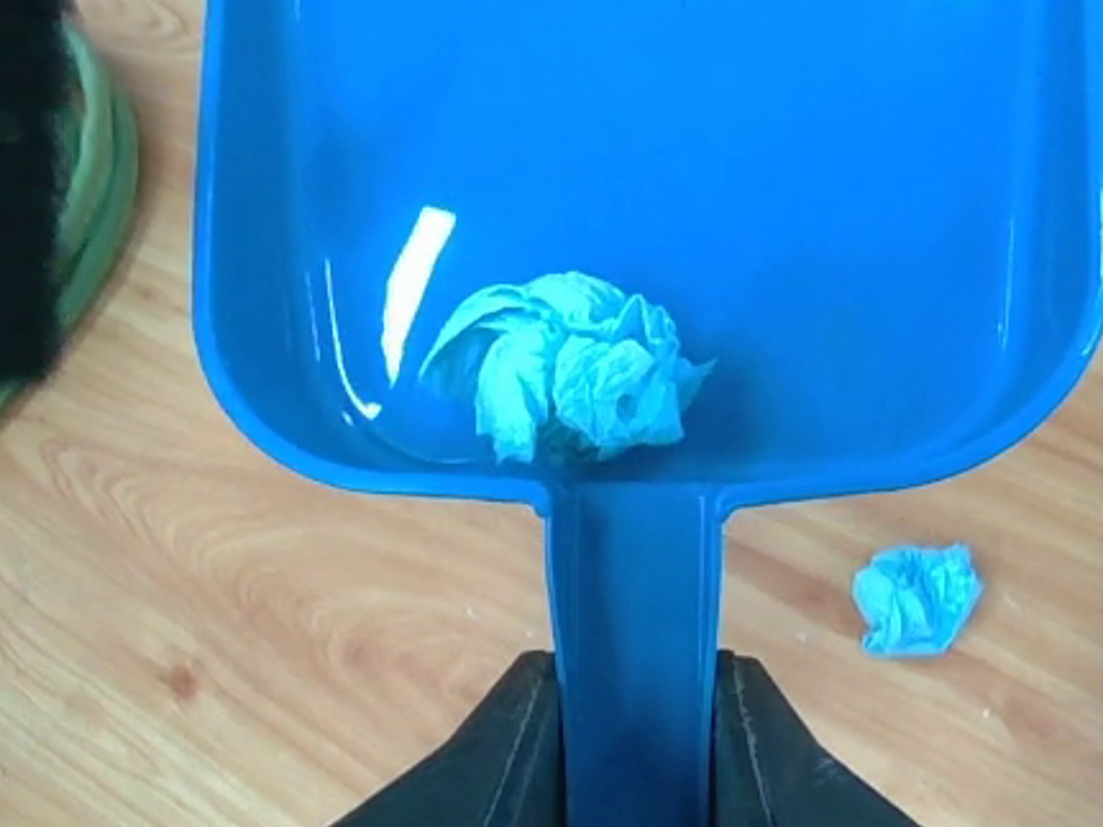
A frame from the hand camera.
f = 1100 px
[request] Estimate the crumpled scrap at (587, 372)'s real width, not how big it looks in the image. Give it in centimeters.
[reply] 3.3
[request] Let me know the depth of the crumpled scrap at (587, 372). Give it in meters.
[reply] 0.139
